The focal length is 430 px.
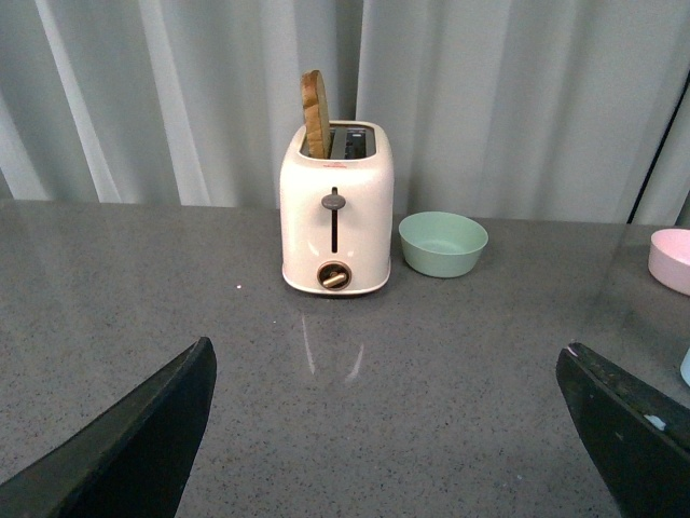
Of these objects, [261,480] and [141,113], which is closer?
[261,480]

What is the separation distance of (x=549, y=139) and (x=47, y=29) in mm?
751

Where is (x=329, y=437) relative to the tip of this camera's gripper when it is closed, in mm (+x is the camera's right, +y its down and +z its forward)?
(-22, 125, 262)

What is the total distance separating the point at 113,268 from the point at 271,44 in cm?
37.9

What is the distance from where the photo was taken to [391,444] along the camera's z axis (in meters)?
0.36

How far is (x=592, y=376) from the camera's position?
0.09 meters

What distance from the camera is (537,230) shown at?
70.6cm

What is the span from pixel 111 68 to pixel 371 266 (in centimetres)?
51.2

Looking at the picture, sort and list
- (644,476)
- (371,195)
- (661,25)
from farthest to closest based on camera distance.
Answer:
(661,25), (371,195), (644,476)

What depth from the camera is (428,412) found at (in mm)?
387

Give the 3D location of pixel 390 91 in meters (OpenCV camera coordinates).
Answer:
(0.068, -0.257, 0.636)

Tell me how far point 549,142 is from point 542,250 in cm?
17.3

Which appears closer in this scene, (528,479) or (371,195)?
(528,479)

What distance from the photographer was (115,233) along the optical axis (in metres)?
0.68

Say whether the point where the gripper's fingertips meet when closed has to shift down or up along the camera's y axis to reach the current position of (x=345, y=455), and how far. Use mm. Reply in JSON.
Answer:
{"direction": "down", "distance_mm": 134}

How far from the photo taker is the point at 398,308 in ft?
1.70

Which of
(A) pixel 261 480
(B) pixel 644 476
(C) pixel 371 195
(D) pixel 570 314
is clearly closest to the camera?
(B) pixel 644 476

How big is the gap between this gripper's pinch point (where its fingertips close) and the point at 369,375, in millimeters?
335

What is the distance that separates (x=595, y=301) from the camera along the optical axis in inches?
21.22

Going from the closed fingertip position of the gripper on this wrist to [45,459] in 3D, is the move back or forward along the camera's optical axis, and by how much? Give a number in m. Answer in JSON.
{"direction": "back", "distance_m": 0.038}

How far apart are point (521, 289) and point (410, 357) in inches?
8.15

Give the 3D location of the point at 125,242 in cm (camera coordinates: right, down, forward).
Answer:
(-33.4, -3.5, 65.3)

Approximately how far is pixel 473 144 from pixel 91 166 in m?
0.63

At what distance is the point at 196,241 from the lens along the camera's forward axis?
2.159 ft

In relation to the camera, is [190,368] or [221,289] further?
[221,289]

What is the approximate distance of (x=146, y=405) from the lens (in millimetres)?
75

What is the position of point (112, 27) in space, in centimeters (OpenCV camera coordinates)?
(-33.7, -34.5, 61.9)
